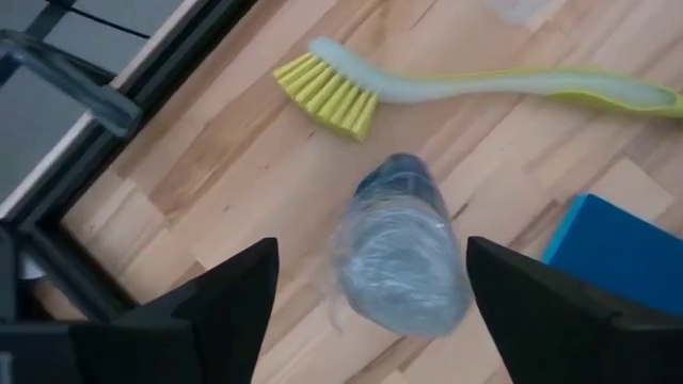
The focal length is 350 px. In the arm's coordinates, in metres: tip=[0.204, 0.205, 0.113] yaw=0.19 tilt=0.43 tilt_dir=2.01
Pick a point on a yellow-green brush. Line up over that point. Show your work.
Yellow-green brush: pixel (337, 86)
Where the gripper would land: (381, 236)
Offset right in the picture ≈ -0.024 m
Offset up in the picture ≈ 0.090 m
Picture right, in the arm's axes = (cos(yaw), sin(yaw)) = (cos(0.19), sin(0.19)) = (0.982, 0.189)
Picture up, in the arm's axes = (-sin(yaw), cos(yaw)) = (-0.189, 0.982)
Move = offset right · picture right + offset up · picture up = -0.024 · (0.982, 0.189) + 0.090 · (-0.189, 0.982) = (-0.041, 0.084) m
Target = tip + move = (0.204, 0.205) + (-0.041, 0.084) = (0.163, 0.289) m
Length of the move = √((-0.041)² + 0.084²) = 0.093 m
Already lined up (within 0.02 m)? 0.093 ≥ 0.02, so no
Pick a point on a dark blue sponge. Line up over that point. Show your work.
Dark blue sponge: pixel (608, 246)
Where the gripper would land: (381, 236)
Offset right in the picture ≈ 0.140 m
Offset up in the picture ≈ -0.007 m
Picture right, in the arm's axes = (cos(yaw), sin(yaw)) = (cos(0.19), sin(0.19)) = (0.982, 0.189)
Picture up, in the arm's axes = (-sin(yaw), cos(yaw)) = (-0.189, 0.982)
Move = offset right · picture right + offset up · picture up = 0.140 · (0.982, 0.189) + (-0.007) · (-0.189, 0.982) = (0.139, 0.020) m
Target = tip + move = (0.204, 0.205) + (0.139, 0.020) = (0.343, 0.225) m
Length of the move = √(0.139² + 0.020²) = 0.140 m
Already lined up (within 0.02 m)? 0.140 ≥ 0.02, so no
